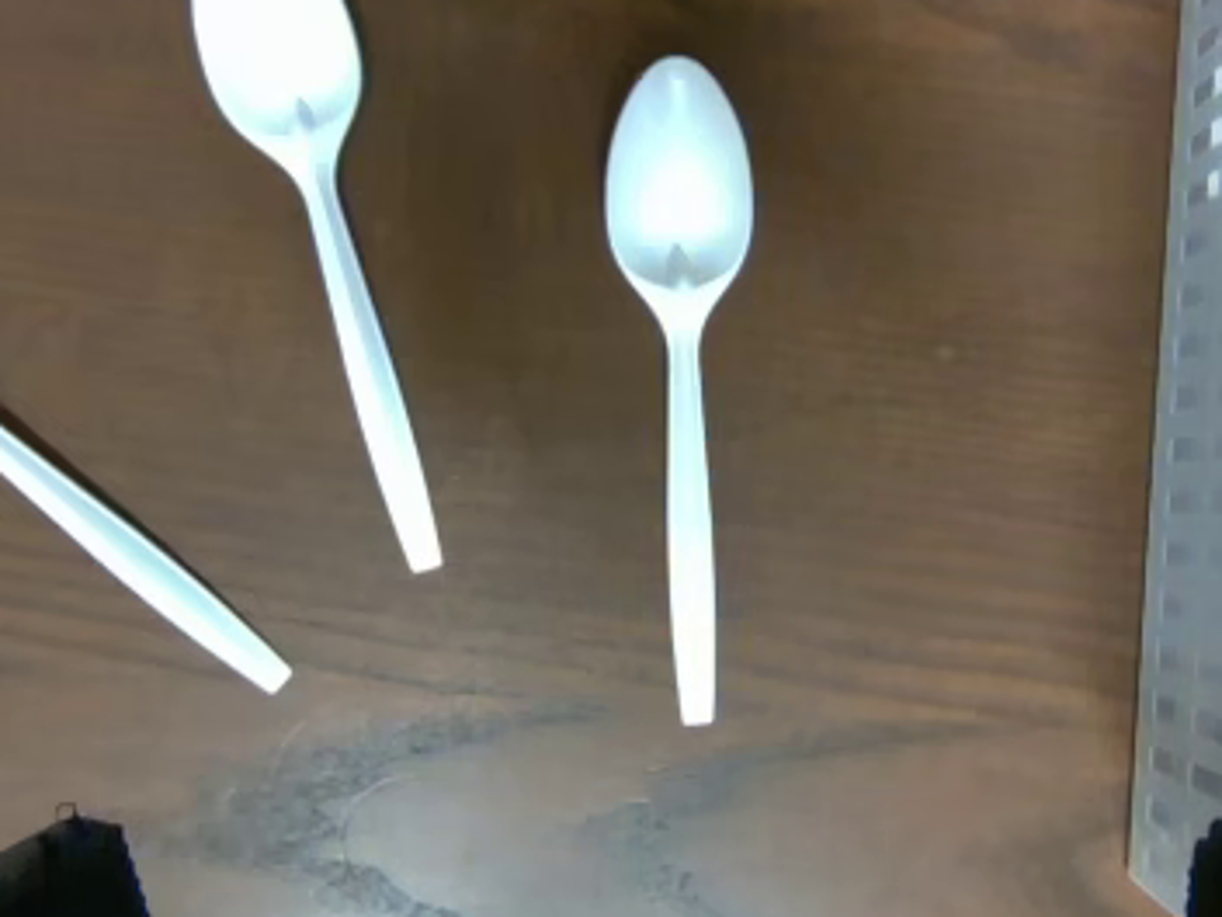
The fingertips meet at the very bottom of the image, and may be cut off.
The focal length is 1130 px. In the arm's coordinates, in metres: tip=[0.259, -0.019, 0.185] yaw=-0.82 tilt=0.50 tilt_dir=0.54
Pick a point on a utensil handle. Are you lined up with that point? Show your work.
Utensil handle: at (144, 567)
Spot straight below the gripper: (556, 641)
Error right in the picture ≈ -0.103 m
Error up in the picture ≈ 0.018 m
Picture right, in the arm's axes = (cos(yaw), sin(yaw)) = (cos(-0.82), sin(-0.82)) = (0.682, -0.731)
Picture up, in the arm's axes = (-sin(yaw), cos(yaw)) = (0.731, 0.682)
Move = error right * picture right + error up * picture up = -0.103 * (0.682, -0.731) + 0.018 * (0.731, 0.682) = (-0.057, 0.088) m
Target = tip + move = (0.259, -0.019) + (-0.057, 0.088) = (0.202, 0.069) m
Distance to move = sqrt((-0.057)^2 + 0.088^2) = 0.105 m
Lined up (within 0.02 m)? 0.105 >= 0.02, so no
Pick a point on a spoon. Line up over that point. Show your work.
Spoon: at (678, 175)
Spot straight below the gripper: (556, 641)
Error right in the picture ≈ 0.029 m
Error up in the picture ≈ 0.119 m
Picture right, in the arm's axes = (cos(yaw), sin(yaw)) = (cos(-0.82), sin(-0.82)) = (0.682, -0.731)
Picture up, in the arm's axes = (-sin(yaw), cos(yaw)) = (0.731, 0.682)
Move = error right * picture right + error up * picture up = 0.029 * (0.682, -0.731) + 0.119 * (0.731, 0.682) = (0.107, 0.060) m
Target = tip + move = (0.259, -0.019) + (0.107, 0.060) = (0.366, 0.041) m
Distance to move = sqrt(0.107^2 + 0.060^2) = 0.123 m
Lined up before the move (within 0.02 m)? 0.123 >= 0.02, so no
